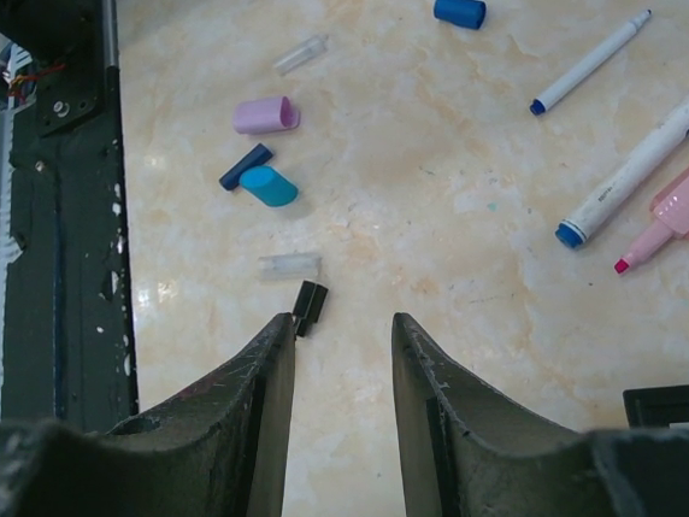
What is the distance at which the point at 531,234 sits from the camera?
11.13 inches

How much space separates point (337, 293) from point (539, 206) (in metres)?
0.127

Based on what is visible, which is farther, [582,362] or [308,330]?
[308,330]

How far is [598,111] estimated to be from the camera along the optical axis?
0.287m

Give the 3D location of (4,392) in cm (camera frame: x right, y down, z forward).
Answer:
(-25.4, 10.0, 39.2)

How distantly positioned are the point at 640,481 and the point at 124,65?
20.15 inches

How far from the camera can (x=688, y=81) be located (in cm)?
27.3

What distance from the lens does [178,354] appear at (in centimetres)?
35.1

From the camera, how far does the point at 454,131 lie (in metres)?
0.318

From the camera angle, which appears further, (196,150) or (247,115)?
(196,150)

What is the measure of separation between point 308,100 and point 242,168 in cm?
6.7

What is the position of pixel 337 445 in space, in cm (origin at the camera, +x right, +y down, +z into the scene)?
(-0.4, 10.4, 29.2)

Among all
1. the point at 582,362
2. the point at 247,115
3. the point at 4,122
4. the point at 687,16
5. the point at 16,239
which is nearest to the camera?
the point at 582,362

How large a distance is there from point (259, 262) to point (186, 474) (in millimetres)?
293

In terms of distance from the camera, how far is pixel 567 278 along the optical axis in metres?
0.269

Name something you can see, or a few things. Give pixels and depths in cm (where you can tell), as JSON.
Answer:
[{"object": "lilac cap", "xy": [265, 115], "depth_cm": 35.7}, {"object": "clear cap", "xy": [289, 265]}, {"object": "black cap", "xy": [310, 305], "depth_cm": 31.2}, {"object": "navy cap", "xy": [245, 166], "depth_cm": 36.2}, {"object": "blue cap", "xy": [269, 186], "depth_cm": 32.8}]

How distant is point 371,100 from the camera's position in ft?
1.143

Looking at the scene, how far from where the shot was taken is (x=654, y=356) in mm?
244
